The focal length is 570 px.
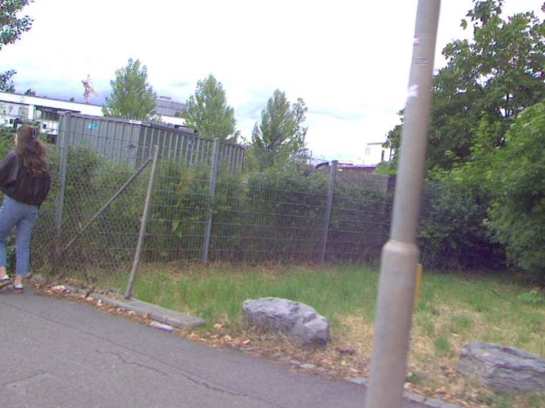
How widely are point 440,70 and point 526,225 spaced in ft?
31.3

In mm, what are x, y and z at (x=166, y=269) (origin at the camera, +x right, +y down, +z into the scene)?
(-1496, 893, 8372)

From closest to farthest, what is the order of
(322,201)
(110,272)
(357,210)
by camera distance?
1. (110,272)
2. (322,201)
3. (357,210)

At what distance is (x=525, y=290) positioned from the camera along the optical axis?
11.0 metres

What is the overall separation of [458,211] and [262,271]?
5.33 metres

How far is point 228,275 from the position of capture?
848 centimetres

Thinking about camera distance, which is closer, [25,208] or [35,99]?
[25,208]

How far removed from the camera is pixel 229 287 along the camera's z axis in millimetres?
7253

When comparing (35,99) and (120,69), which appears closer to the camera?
(120,69)

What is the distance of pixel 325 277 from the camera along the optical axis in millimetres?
8921

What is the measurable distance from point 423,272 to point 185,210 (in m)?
6.73

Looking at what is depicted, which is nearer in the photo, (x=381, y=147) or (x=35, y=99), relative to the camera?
(x=35, y=99)

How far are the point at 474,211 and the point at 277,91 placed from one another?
1847 inches

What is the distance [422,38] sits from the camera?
91.7 inches

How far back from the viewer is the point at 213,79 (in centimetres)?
5499

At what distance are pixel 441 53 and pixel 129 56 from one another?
170ft

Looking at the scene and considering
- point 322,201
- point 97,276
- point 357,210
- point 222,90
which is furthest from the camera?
point 222,90

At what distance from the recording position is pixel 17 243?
6122mm

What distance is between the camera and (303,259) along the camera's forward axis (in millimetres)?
10183

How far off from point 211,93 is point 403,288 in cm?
4661

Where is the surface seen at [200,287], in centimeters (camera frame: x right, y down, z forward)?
(-91, 104, 755)

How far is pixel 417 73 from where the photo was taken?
2.34 metres

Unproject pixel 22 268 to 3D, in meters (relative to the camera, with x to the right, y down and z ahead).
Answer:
(-2.52, 0.63, 6.14)
